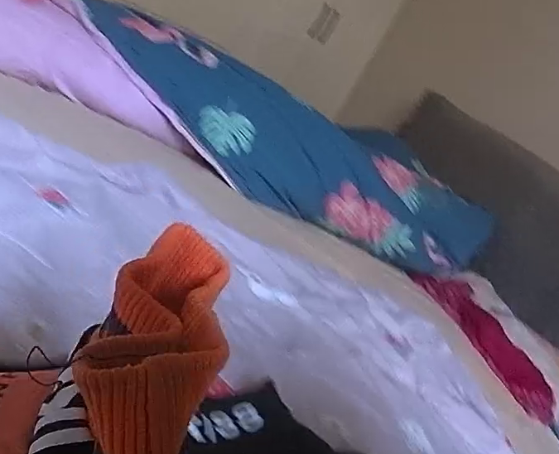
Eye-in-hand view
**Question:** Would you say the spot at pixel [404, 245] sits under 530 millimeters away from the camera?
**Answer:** no

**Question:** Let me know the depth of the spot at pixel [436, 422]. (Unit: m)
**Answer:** 0.637

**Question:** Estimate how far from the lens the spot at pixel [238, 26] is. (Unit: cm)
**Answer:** 265.6

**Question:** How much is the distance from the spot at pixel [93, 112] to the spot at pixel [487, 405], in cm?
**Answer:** 92.9

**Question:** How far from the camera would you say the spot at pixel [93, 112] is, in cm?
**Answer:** 100.4

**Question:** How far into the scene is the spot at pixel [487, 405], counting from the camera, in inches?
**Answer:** 29.7

